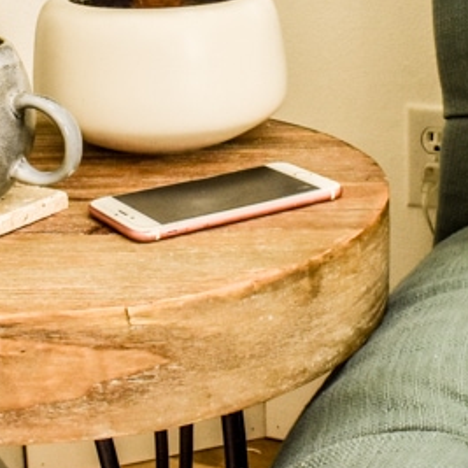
(1) What's nearer the camera in this picture, the round wooden side table or the white ceramic planter? Return JSON.
Solution: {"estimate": "round wooden side table"}
(2) please estimate depth for the smartphone
In centimeters, please. Return JSON.
Solution: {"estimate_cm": 79.9}
(3) Looking at this picture, how long is the smartphone, in centimeters? Return JSON.
Solution: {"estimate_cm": 13.3}
